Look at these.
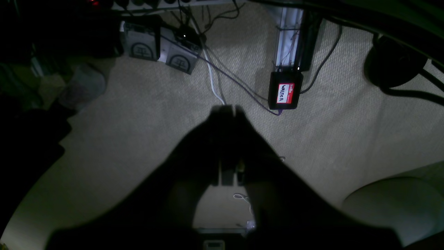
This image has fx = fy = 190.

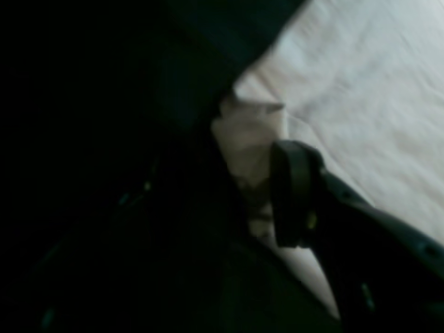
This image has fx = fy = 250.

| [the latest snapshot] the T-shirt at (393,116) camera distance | 188 millimeters |
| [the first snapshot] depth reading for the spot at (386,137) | 259 millimeters |
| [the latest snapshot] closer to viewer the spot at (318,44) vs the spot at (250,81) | the spot at (250,81) |
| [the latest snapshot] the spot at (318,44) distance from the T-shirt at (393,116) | 84 millimeters |
